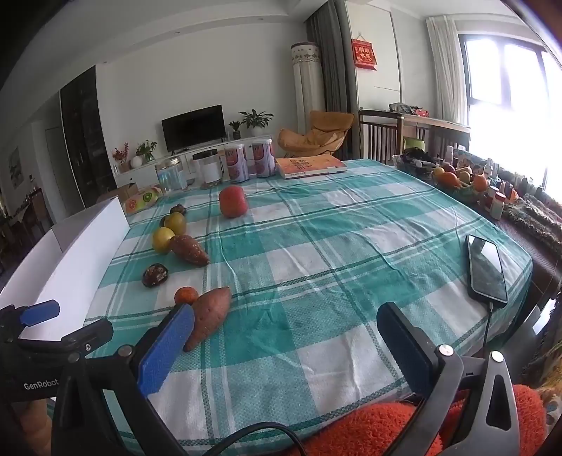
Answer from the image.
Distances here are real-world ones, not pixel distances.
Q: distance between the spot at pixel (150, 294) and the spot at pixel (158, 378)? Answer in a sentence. The estimated distance from the spot at pixel (158, 378) to the spot at pixel (150, 294) is 265 mm.
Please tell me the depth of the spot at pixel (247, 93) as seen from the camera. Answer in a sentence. From the lens, the spot at pixel (247, 93) is about 2432 mm away.
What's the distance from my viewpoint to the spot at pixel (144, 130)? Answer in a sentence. Looking through the camera, the spot at pixel (144, 130) is about 2268 mm away.
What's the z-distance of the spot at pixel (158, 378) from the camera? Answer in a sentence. The estimated depth of the spot at pixel (158, 378) from the camera is 65 mm.
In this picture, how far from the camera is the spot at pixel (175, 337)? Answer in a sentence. From the look of it, the spot at pixel (175, 337) is 88 mm from the camera.
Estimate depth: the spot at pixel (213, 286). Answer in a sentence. From where the picture was taken, the spot at pixel (213, 286) is about 286 mm away.
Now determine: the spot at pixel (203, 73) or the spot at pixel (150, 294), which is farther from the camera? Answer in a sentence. Checking the spot at pixel (203, 73) against the spot at pixel (150, 294), the farther from the camera turns out to be the spot at pixel (203, 73).
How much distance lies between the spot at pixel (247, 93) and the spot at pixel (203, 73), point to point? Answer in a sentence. The spot at pixel (203, 73) lies at a distance from the spot at pixel (247, 93) of about 718 mm.
